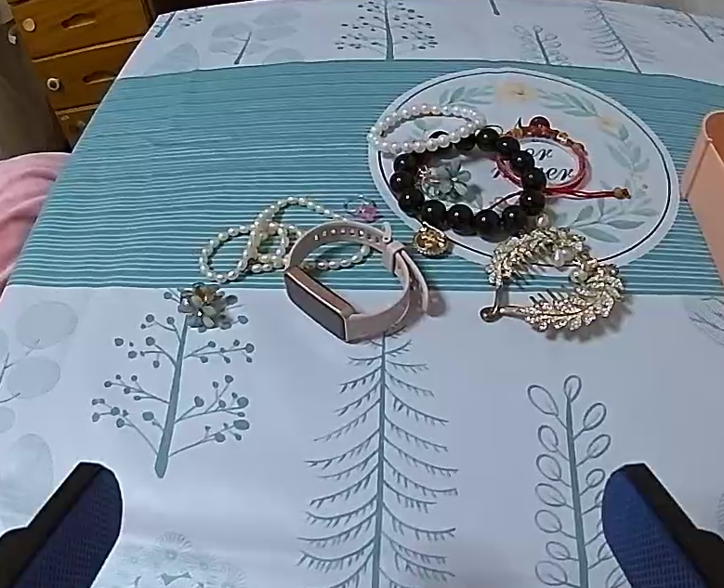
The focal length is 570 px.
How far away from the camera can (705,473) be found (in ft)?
0.711

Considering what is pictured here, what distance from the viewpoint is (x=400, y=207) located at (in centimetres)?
31.8

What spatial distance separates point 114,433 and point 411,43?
369 millimetres

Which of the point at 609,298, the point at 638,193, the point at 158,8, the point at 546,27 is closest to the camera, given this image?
the point at 609,298

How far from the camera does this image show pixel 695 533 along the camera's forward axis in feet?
0.256

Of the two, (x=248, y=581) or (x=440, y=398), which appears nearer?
(x=248, y=581)

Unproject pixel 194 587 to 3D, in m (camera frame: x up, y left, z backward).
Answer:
(-0.121, 0.069, -0.207)

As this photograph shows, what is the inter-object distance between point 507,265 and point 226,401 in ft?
0.511

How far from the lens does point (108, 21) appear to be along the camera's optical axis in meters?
1.011

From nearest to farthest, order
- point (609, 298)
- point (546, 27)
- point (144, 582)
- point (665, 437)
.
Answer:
point (144, 582)
point (665, 437)
point (609, 298)
point (546, 27)

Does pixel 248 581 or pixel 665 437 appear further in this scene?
pixel 665 437

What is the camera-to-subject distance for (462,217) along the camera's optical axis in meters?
0.302

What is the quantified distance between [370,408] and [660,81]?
36.2 centimetres

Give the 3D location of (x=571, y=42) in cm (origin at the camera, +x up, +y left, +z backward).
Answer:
(21.8, -18.0, -43.7)

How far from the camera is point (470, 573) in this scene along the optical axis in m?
0.205

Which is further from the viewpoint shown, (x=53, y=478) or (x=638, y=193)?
(x=638, y=193)

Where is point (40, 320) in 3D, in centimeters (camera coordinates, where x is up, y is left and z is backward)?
(-1.4, 18.7, -29.6)

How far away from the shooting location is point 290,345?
0.901 ft

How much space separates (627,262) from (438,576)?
0.194 metres

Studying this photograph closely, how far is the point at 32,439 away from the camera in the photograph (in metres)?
0.250

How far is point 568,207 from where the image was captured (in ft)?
1.044

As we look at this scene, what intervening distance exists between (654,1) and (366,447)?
0.761 meters

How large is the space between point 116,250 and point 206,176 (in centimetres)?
7.5
